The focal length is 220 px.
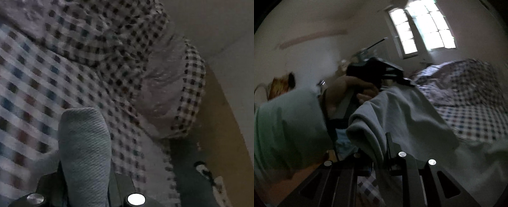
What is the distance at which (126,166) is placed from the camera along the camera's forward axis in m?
0.664

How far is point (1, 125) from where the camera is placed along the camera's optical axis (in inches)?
13.12

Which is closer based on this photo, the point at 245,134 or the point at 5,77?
the point at 5,77

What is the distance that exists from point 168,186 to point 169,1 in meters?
1.061

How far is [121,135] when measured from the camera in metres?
0.729

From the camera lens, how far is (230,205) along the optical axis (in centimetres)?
101.7

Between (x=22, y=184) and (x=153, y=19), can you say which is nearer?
(x=22, y=184)

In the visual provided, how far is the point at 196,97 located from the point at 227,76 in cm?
65.7

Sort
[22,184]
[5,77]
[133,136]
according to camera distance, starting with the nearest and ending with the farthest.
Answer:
[22,184] < [5,77] < [133,136]

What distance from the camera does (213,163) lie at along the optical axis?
1230mm

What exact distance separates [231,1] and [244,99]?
27.14 inches

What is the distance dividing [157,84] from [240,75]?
2.788ft

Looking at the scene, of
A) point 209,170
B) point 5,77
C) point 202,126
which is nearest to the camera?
point 5,77

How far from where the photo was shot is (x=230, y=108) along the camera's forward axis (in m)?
1.383

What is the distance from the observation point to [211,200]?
0.908 metres

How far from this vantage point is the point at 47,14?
568 millimetres

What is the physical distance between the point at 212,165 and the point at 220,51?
945 mm

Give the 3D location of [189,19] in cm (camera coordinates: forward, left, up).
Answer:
(140.0, -44.8, 56.6)

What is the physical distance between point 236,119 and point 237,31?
0.731 metres

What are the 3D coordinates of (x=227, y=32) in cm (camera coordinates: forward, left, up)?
(154.3, -82.0, 54.0)

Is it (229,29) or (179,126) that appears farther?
(229,29)

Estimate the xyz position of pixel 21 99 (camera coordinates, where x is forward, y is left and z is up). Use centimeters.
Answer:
(41.1, 21.4, 0.7)

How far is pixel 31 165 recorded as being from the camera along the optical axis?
1.155 feet
